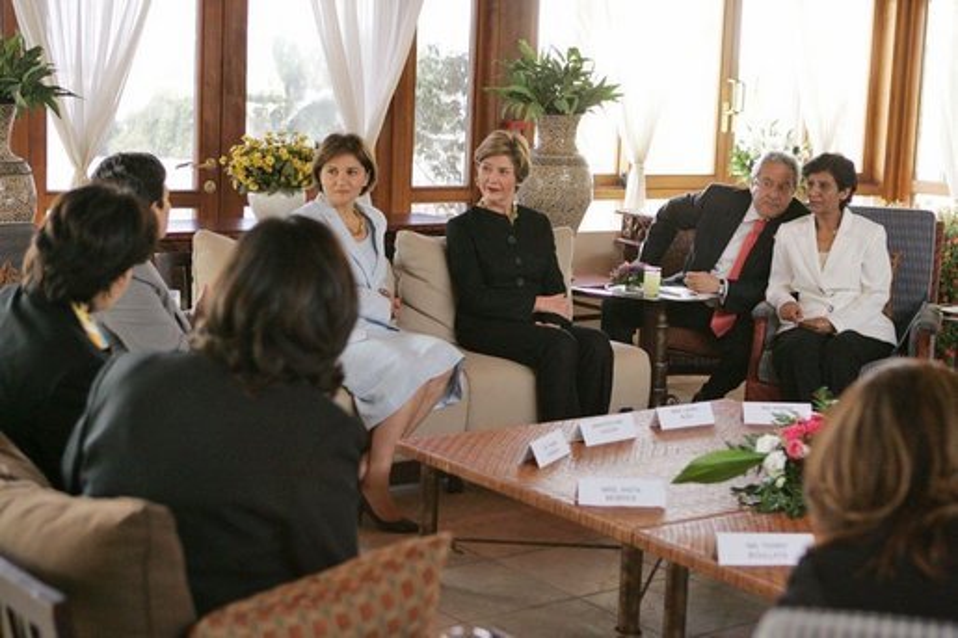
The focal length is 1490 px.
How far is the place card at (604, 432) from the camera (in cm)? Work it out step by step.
Opposite edges: (578, 434), (638, 424)
Real size ≈ 16.7 cm
Size in the image = √((638 − 578)² + (434 − 424)²) = 61 px
Distance from the camera = focal length × real size / size in the image = 1490 × 16.7 / 61 = 407.9 cm
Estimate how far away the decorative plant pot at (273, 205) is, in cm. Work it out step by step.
Opposite edges: (248, 202), (306, 200)
Real size ≈ 23.9 cm
Size in the image = √((306 − 248)² + (202 − 200)²) = 58 px
Distance from the camera = focal length × real size / size in the image = 1490 × 23.9 / 58 = 614.0 cm
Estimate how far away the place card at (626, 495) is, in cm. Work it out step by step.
Opposite edges: (575, 492), (666, 494)
Real size ≈ 21.3 cm
Size in the image = √((666 − 575)² + (494 − 492)²) = 91 px
Distance from the camera = focal length × real size / size in the image = 1490 × 21.3 / 91 = 348.8 cm
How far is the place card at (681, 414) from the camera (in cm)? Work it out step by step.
Opposite edges: (655, 420), (714, 413)
Real size ≈ 17.2 cm
Size in the image = √((714 − 655)² + (420 − 413)²) = 59 px
Distance from the camera = focal length × real size / size in the image = 1490 × 17.2 / 59 = 434.4 cm
